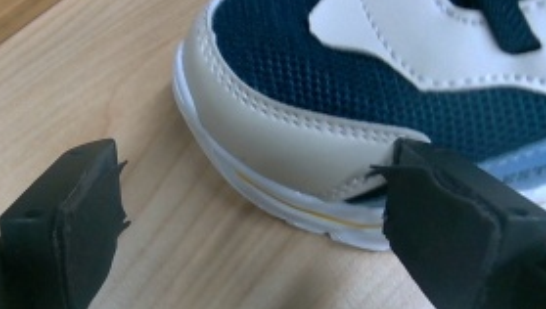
[INFO] sensor-to-surface at (x=85, y=280) distance: 75 mm.
[INFO] sensor-to-surface at (x=265, y=247) distance: 130 mm.
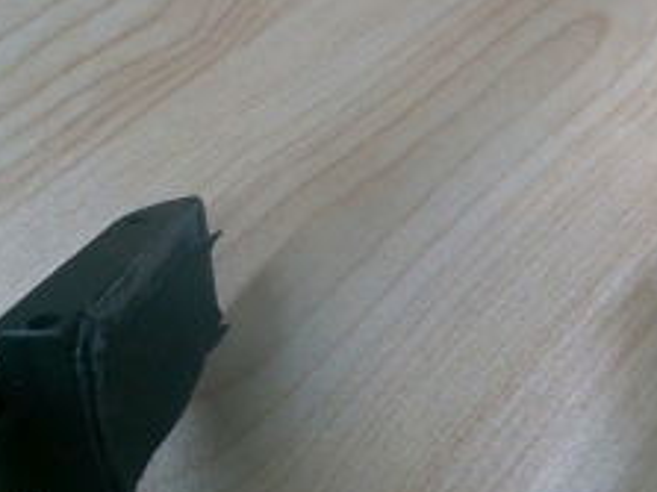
[INFO] sensor-to-surface at (x=334, y=101) distance: 122 mm.
[INFO] sensor-to-surface at (x=22, y=210) distance: 120 mm.
